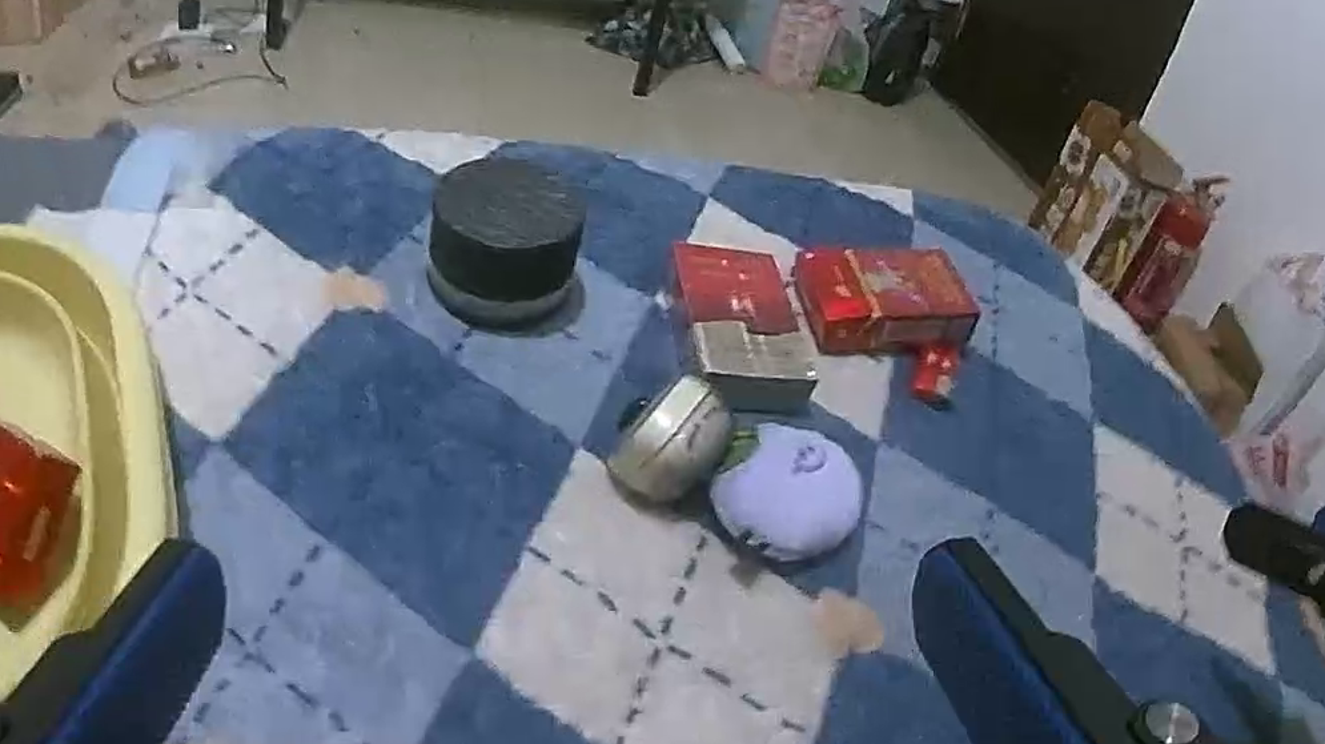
Query: Quick one: the black sponge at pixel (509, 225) narrower than 5 centimetres? Yes or no?
Result: no
Query: which direction does the yellow tray at pixel (13, 316) need to be dragged to reach the black sponge, right or left?
Result: right
